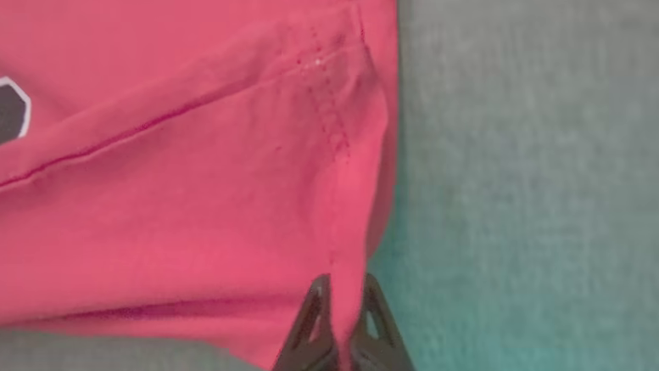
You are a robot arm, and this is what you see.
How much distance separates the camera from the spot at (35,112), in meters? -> 0.163 m
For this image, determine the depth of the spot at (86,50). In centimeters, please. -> 16.9 cm
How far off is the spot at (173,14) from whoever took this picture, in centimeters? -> 16.7 cm
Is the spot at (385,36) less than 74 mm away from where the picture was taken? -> no
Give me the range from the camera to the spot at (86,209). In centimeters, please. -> 14.7 cm
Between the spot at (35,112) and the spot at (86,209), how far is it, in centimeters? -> 4.7 cm
